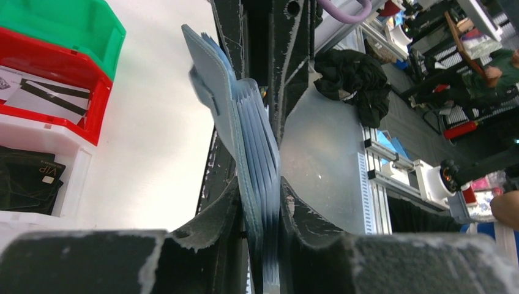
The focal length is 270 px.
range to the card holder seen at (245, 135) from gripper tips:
4 cm.
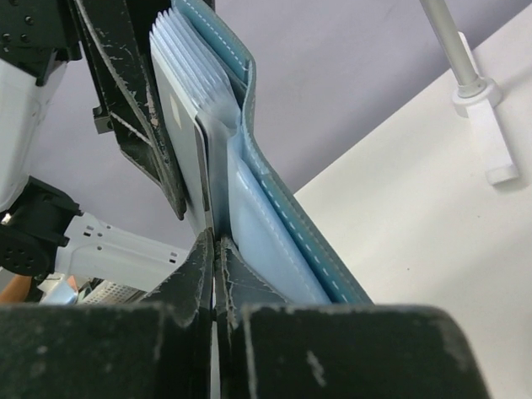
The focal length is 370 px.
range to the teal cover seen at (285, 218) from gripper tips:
5 cm.
